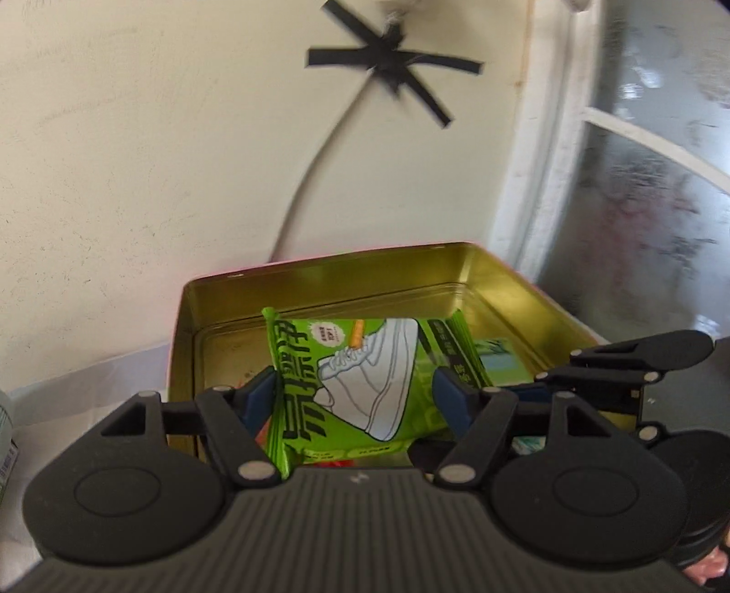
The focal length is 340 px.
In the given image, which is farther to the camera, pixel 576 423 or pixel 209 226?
pixel 209 226

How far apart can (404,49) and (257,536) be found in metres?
0.369

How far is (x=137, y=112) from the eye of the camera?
18.8cm

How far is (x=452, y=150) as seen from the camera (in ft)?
1.247

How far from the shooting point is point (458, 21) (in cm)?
27.9

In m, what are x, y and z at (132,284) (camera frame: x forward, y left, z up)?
(0.255, 0.198, 0.009)

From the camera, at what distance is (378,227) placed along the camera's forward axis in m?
0.380

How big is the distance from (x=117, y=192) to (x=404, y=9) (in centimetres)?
29.5

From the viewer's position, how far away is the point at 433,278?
1.197ft

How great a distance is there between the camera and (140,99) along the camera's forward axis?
0.184 metres

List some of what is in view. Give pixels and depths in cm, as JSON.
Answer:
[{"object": "green packet", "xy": [365, 383], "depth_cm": 14.6}, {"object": "tin", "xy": [502, 274], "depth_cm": 31.8}]

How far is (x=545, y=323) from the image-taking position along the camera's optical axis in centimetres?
27.3

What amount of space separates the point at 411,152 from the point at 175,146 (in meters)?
0.242

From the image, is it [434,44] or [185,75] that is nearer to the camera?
[185,75]

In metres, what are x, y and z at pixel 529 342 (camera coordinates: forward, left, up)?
(0.297, -0.165, -0.045)

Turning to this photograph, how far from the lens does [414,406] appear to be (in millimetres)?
142

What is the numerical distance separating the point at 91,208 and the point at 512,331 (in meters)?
0.395

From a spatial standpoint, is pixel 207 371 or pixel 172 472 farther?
pixel 207 371
